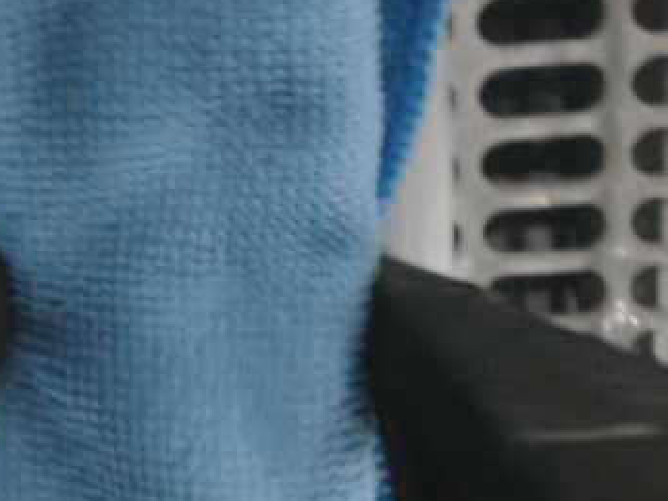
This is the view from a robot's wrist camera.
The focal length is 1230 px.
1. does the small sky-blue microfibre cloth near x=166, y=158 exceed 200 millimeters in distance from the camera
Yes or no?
No
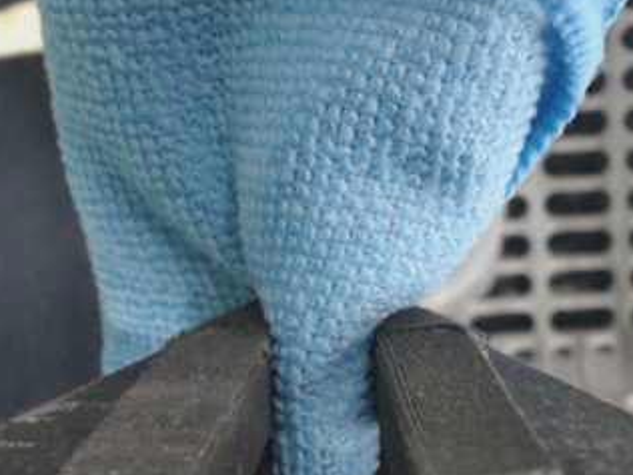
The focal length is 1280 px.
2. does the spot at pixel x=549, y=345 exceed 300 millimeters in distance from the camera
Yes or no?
Yes
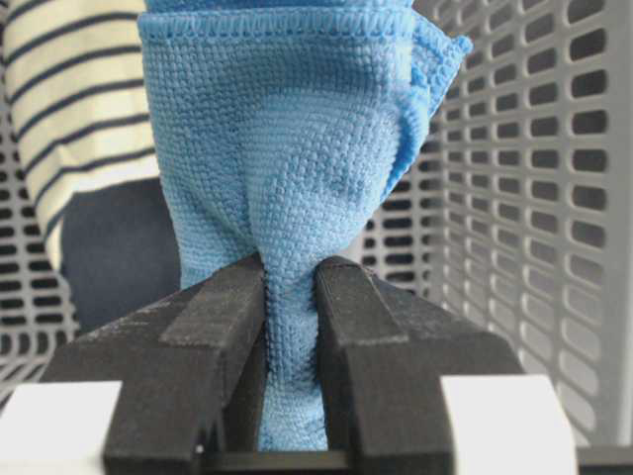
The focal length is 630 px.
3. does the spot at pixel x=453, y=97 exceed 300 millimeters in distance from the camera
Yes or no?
Yes
